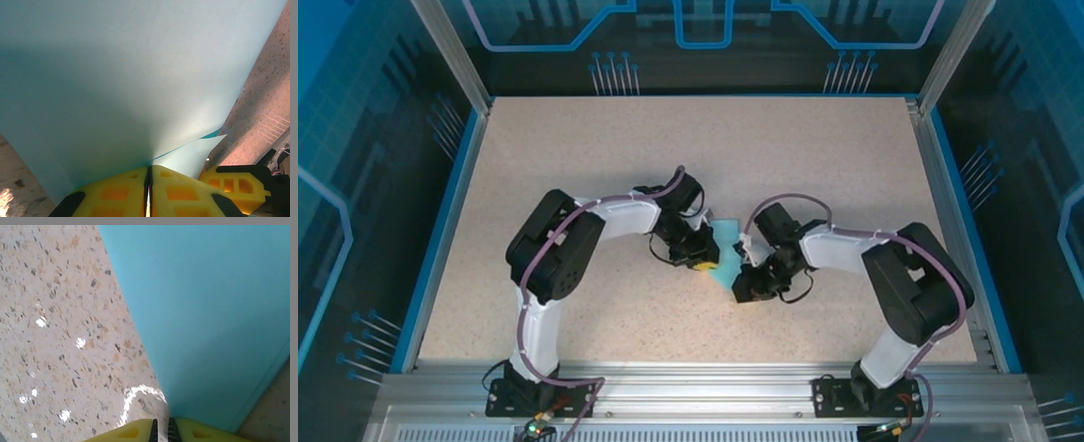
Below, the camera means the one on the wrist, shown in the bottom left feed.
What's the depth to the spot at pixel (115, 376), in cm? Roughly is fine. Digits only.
10
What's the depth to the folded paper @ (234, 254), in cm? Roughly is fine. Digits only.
6
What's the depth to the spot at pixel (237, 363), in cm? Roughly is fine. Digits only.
7
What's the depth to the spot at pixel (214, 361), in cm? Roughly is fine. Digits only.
7
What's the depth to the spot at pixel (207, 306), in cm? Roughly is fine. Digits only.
7
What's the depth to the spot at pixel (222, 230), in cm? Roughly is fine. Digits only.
6
